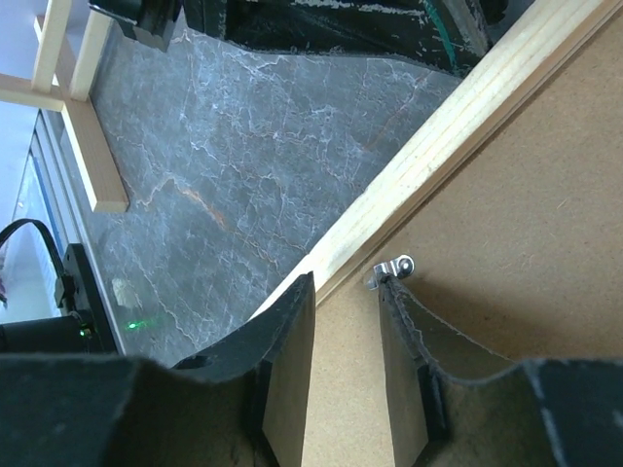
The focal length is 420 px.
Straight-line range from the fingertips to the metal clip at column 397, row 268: 1.9 cm.
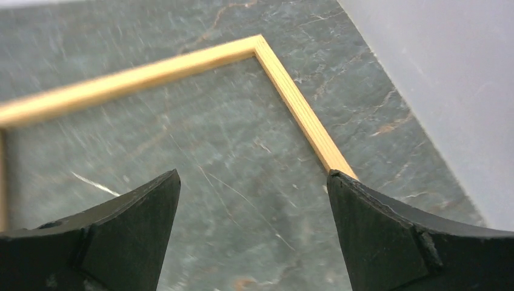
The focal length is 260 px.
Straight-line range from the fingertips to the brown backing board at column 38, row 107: 28.1 cm.
